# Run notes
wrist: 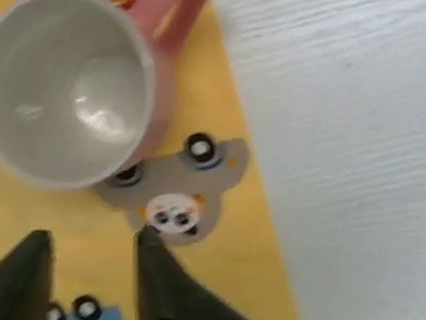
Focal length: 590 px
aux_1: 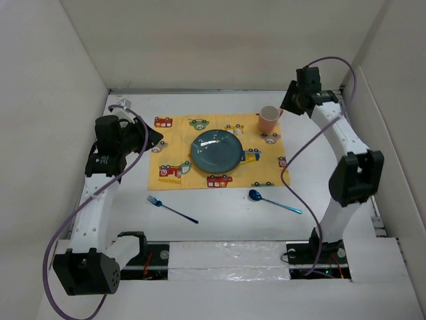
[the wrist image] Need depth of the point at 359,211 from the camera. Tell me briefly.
0.332 m, roughly.

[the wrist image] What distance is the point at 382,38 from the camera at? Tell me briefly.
The point at 382,38 sits about 0.325 m away.

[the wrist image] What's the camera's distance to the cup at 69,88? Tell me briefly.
0.310 m.

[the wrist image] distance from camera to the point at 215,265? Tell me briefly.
0.345 m.

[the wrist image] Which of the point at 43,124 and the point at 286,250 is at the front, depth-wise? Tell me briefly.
It looks like the point at 43,124 is nearer.

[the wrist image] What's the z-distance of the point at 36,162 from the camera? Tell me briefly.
Around 0.253 m.

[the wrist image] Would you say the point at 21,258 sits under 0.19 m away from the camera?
yes

